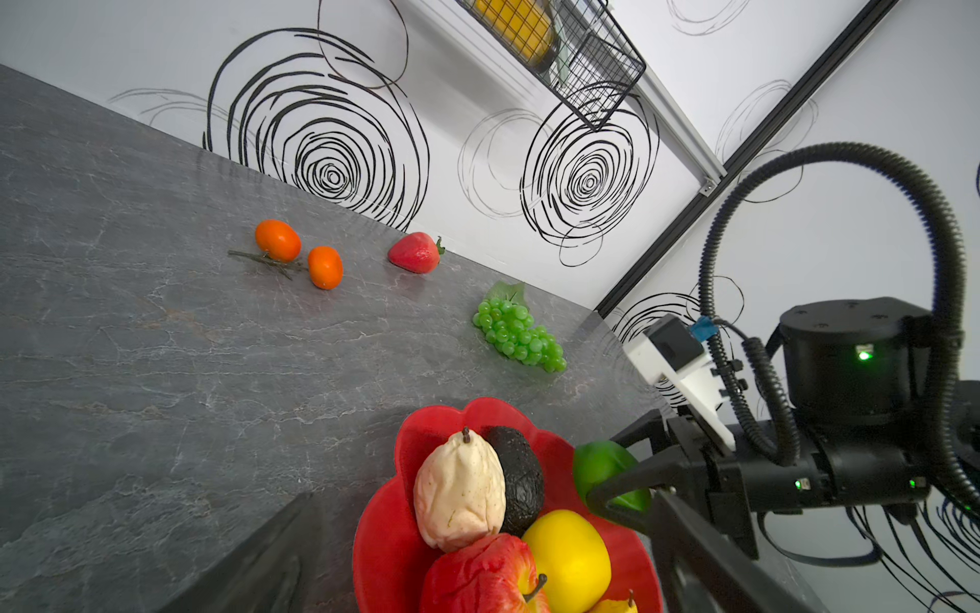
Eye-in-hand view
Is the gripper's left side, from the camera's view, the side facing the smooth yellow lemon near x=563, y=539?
No
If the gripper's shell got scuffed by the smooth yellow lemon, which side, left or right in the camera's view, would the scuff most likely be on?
Right
